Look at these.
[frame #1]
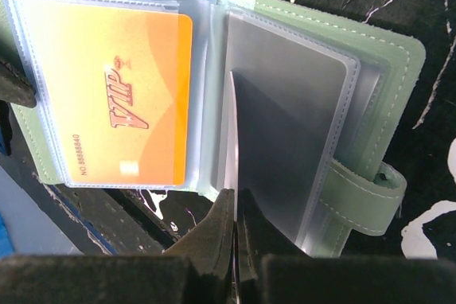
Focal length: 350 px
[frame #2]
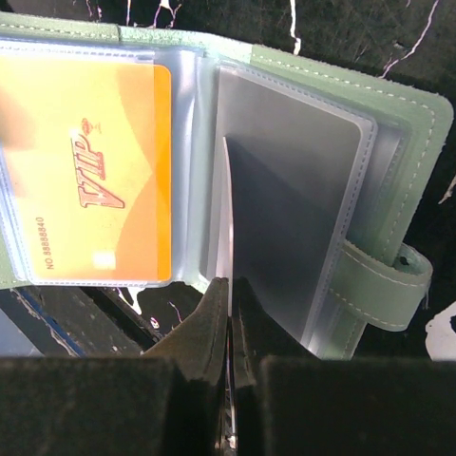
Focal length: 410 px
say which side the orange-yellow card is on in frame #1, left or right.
Left
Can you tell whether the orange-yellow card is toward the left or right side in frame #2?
Left
